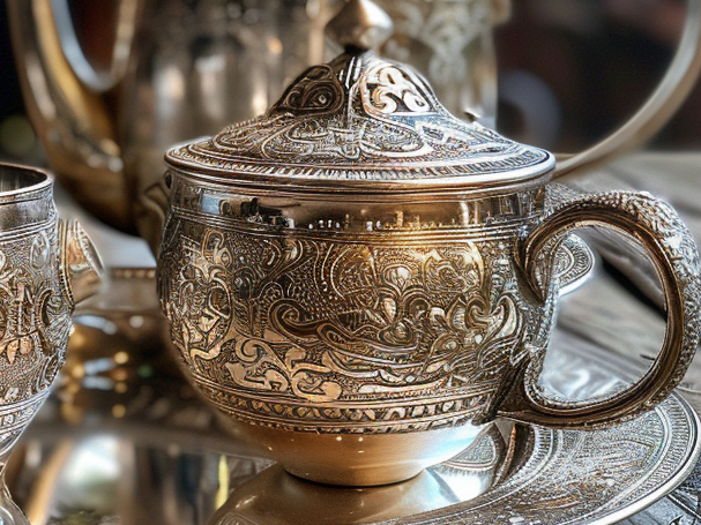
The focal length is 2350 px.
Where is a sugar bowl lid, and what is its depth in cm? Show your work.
Location: (360, 132)
Opposite edges: (176, 145), (552, 157)
Size in the image = sqrt((552 - 176)**2 + (157 - 145)**2) = 376 px
Actual size ~ 9.0 cm
Distance = focal length * actual size / size in the image = 2350 * 9.0 / 376 = 56.2 cm
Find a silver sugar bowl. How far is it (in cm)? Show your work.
Location: (389, 274)
Opposite edges: (166, 231), (696, 325)
Size in the image = sqrt((696 - 166)**2 + (325 - 231)**2) = 538 px
Actual size ~ 12.6 cm
Distance = focal length * actual size / size in the image = 2350 * 12.6 / 538 = 55.0 cm
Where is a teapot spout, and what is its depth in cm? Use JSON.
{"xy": [49, 44], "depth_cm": 77.1}
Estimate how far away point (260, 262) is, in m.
0.55
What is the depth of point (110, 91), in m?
0.77
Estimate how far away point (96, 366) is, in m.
0.71
